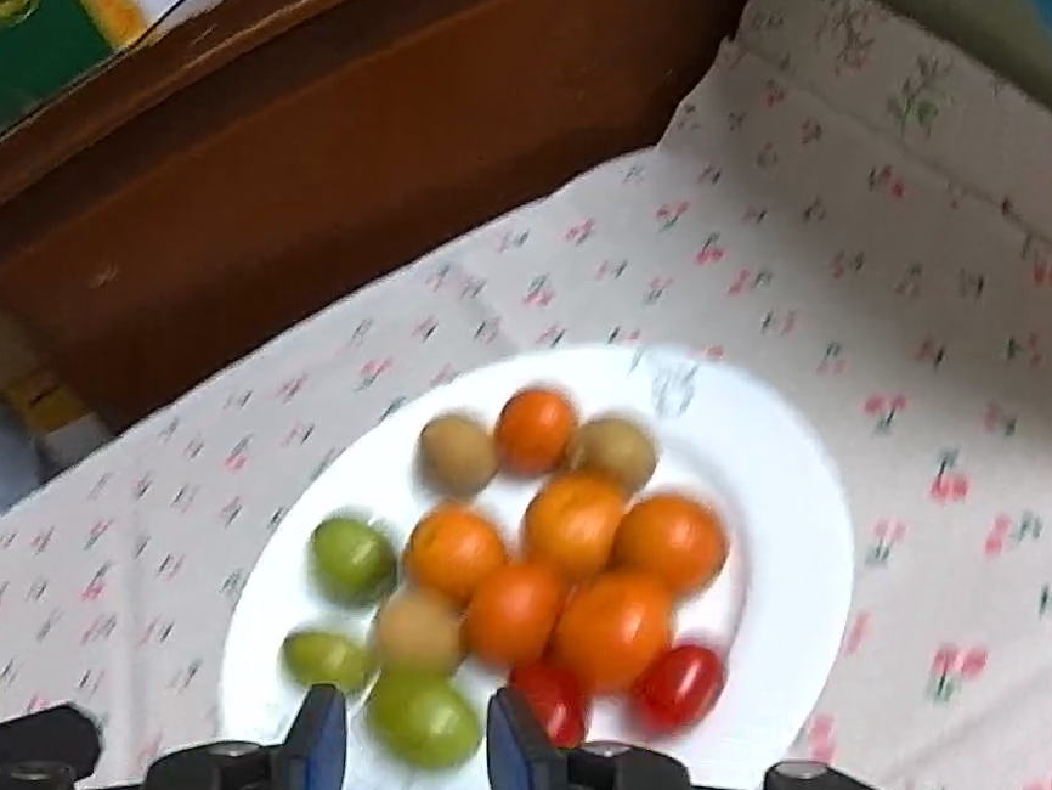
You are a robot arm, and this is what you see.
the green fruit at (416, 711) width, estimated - 1.3 inches
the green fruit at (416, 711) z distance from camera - 9.5 inches
